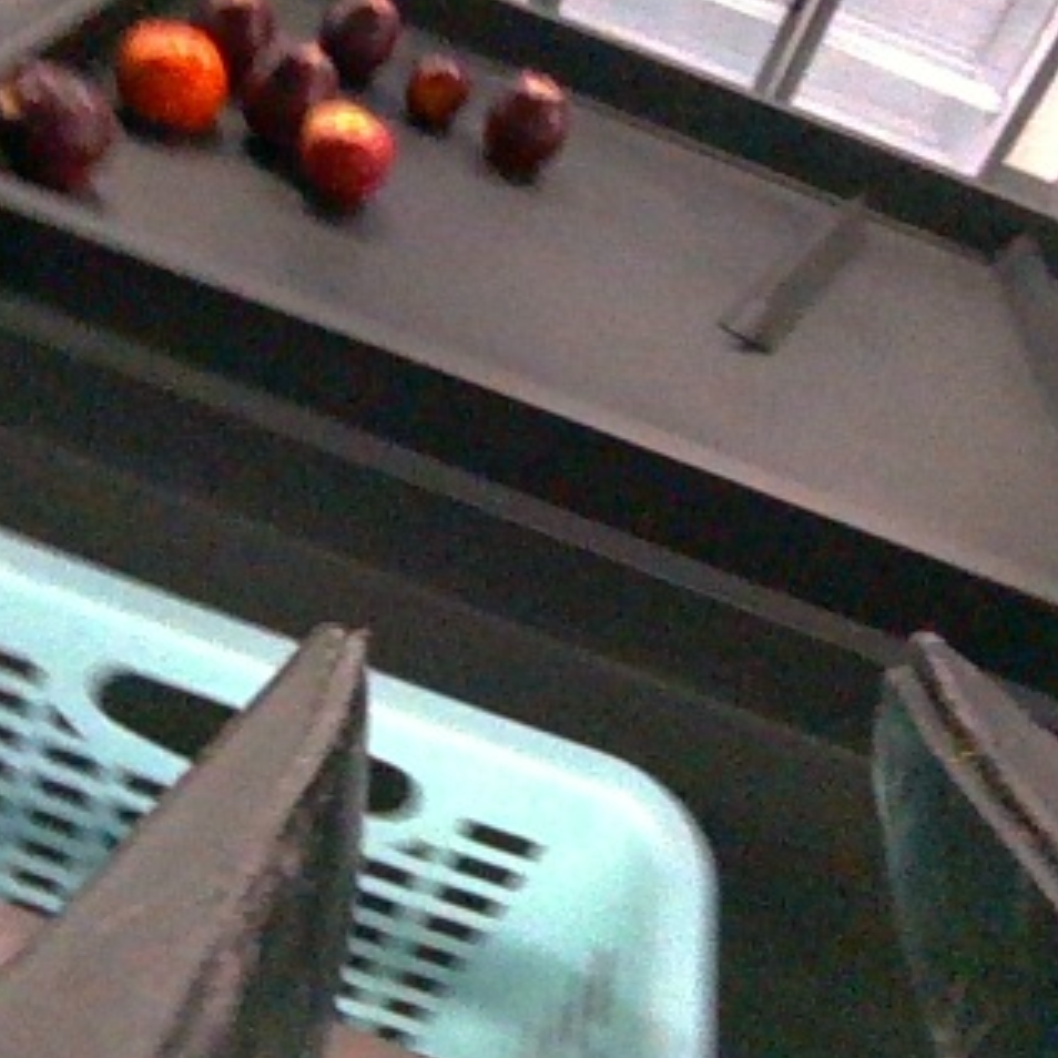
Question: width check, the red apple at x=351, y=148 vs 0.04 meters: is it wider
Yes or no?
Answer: yes

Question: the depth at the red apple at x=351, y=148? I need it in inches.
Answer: 42.0 inches

